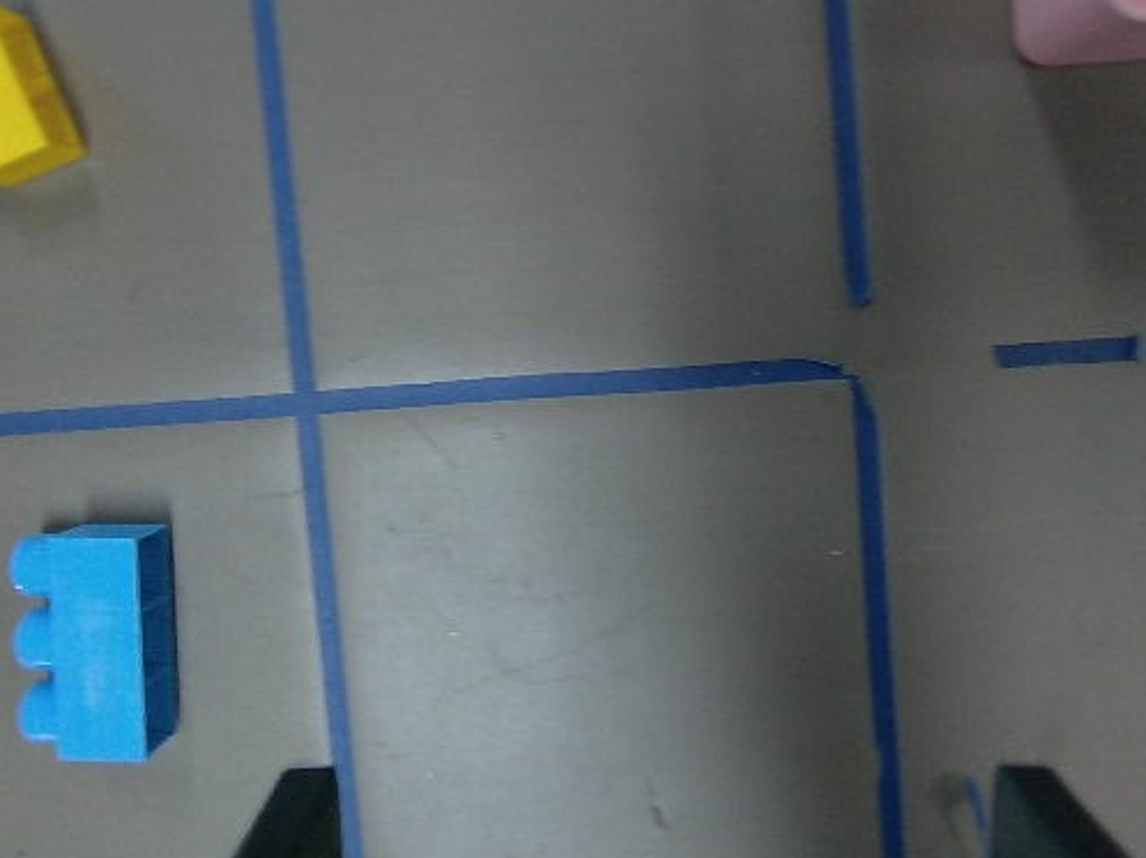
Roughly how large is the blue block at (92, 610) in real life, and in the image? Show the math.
Actual size ≈ 10.0 cm
Opposite edges: (88, 525), (99, 759)
Size in the image = sqrt((99 - 88)^2 + (759 - 525)^2) = 234 px
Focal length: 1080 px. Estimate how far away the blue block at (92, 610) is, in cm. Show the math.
Distance = focal length * actual size / size in the image = 1080 * 10.0 / 234 = 46.2 cm
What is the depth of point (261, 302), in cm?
46.4
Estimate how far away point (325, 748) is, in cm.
48.5
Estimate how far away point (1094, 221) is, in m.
0.452
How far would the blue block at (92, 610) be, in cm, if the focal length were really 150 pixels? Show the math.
Distance = focal length * actual size / size in the image = 150 * 10.0 / 234 = 6.4 cm
